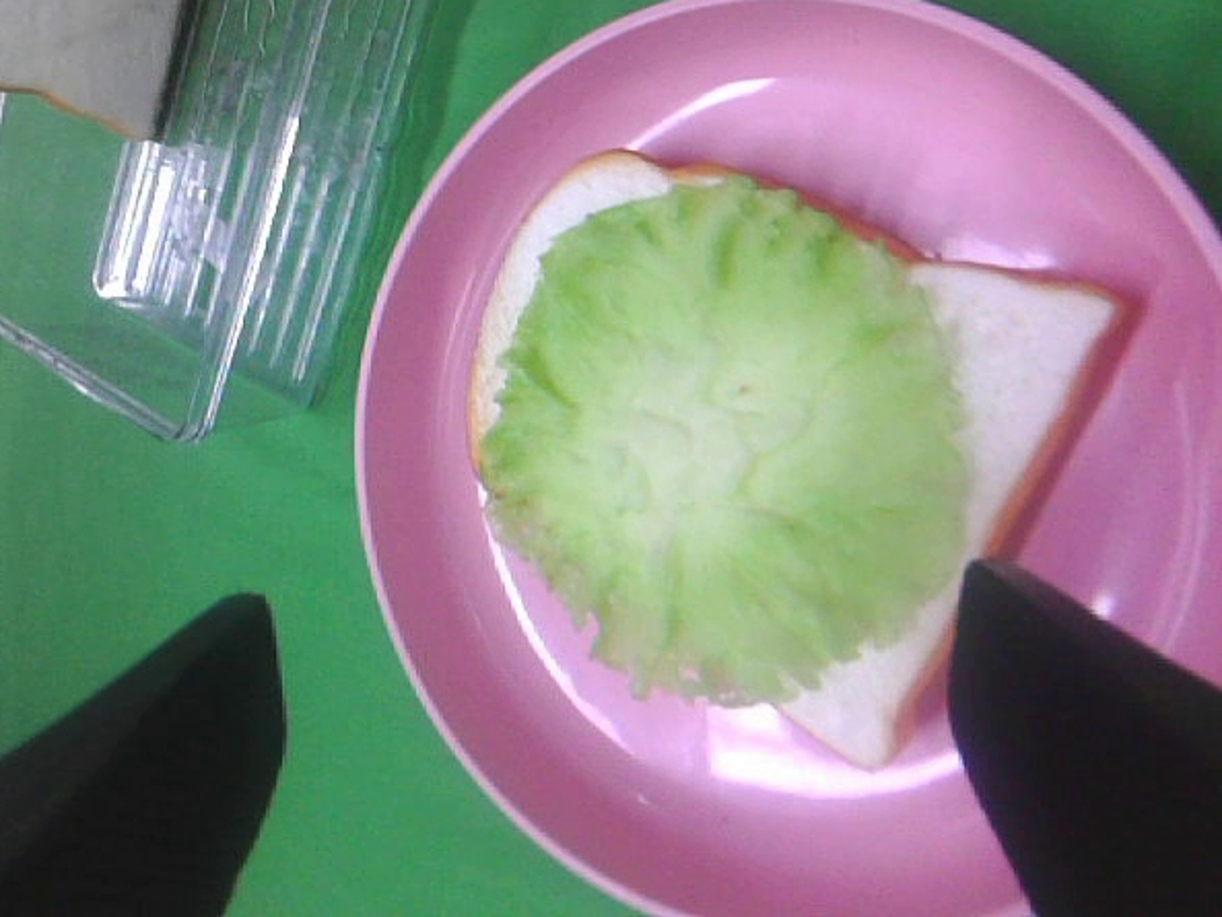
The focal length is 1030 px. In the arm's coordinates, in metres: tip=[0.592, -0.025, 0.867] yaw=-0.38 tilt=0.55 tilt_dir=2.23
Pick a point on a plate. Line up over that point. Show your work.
Plate: at (876, 102)
Going straight down, the gripper lands at: (818, 494)
Offset right in the image: about 0.004 m
Offset up in the image: about 0.082 m
Image right, in the arm's axes = (cos(yaw), sin(yaw)) = (cos(-0.38), sin(-0.38)) = (0.929, -0.371)
Image up, in the arm's axes = (-sin(yaw), cos(yaw)) = (0.371, 0.929)
Move = offset right * image right + offset up * image up = 0.004 * (0.929, -0.371) + 0.082 * (0.371, 0.929) = (0.034, 0.075) m
Goal = tip + move = (0.592, -0.025) + (0.034, 0.075) = (0.626, 0.050) m
Length of the move = sqrt(0.034^2 + 0.075^2) = 0.082 m
Lined up to begin with (within 0.02 m)? 0.082 >= 0.02, so no
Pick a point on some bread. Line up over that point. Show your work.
Bread: at (1023, 334)
Going straight down, the gripper lands at: (818, 494)
Offset right in the image: about 0.037 m
Offset up in the image: about 0.033 m
Image right, in the arm's axes = (cos(yaw), sin(yaw)) = (cos(-0.38), sin(-0.38)) = (0.929, -0.371)
Image up, in the arm's axes = (-sin(yaw), cos(yaw)) = (0.371, 0.929)
Move = offset right * image right + offset up * image up = 0.037 * (0.929, -0.371) + 0.033 * (0.371, 0.929) = (0.047, 0.017) m
Goal = tip + move = (0.592, -0.025) + (0.047, 0.017) = (0.639, -0.008) m
Length of the move = sqrt(0.047^2 + 0.017^2) = 0.050 m
Lined up to begin with (within 0.02 m)? 0.050 >= 0.02, so no
